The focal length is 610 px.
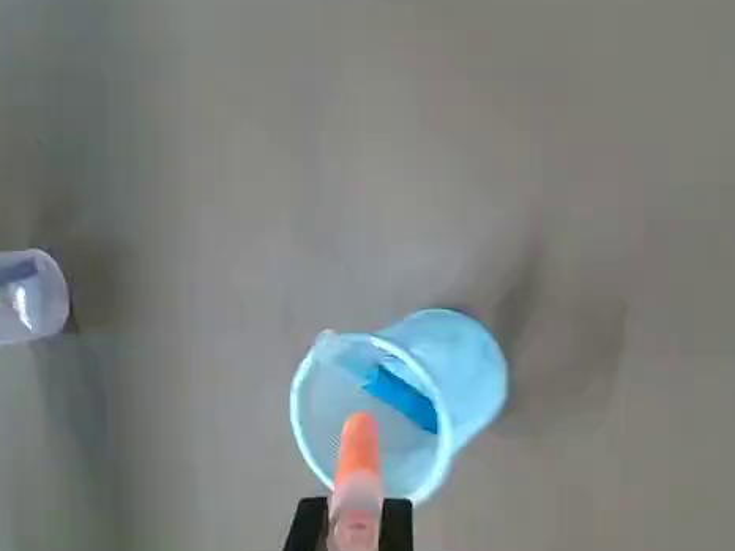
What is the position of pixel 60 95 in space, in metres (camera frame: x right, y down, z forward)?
(-0.249, -0.146, 0.514)

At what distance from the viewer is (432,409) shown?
32.0 cm

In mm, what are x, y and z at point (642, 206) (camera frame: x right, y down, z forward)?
(143, -36, 312)

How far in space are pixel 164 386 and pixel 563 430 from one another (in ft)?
1.04

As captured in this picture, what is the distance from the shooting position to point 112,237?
506 millimetres

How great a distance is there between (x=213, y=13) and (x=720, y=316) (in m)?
0.37

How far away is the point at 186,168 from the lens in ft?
1.50

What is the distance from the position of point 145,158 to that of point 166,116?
0.126 ft

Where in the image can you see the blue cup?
(431, 363)

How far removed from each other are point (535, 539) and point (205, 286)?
29.0 cm

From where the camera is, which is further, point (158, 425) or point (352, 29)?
point (158, 425)

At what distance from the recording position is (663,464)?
320 millimetres

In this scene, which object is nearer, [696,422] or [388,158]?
[696,422]

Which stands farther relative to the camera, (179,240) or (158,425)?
(158,425)

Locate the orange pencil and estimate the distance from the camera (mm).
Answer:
(354, 476), 166 mm

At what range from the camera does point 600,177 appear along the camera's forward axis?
32.1 cm

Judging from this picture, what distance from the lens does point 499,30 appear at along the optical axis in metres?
0.34

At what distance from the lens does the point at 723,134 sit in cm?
29.1

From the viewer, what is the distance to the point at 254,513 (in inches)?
18.43

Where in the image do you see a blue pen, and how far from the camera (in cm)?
[395,390], 31.8 cm
